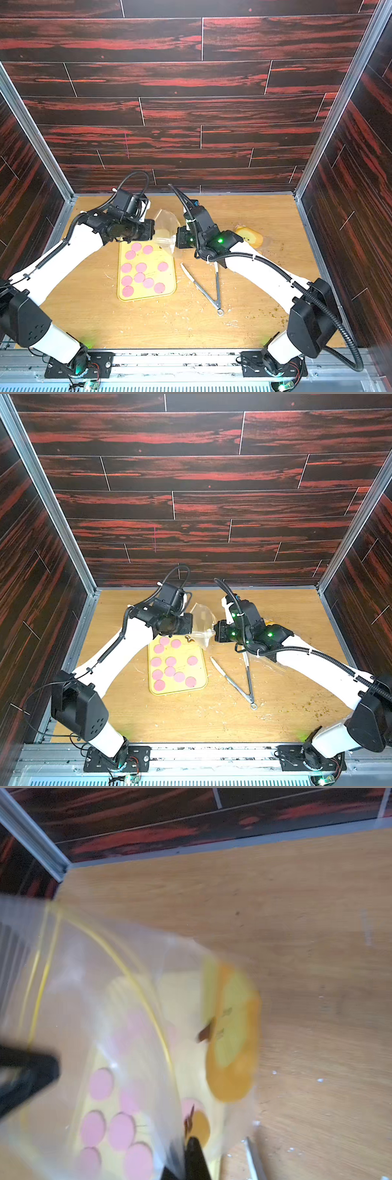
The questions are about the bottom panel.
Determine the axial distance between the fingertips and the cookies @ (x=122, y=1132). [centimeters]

around 16.6 cm

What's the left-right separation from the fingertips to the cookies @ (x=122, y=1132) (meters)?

0.078 m to the left

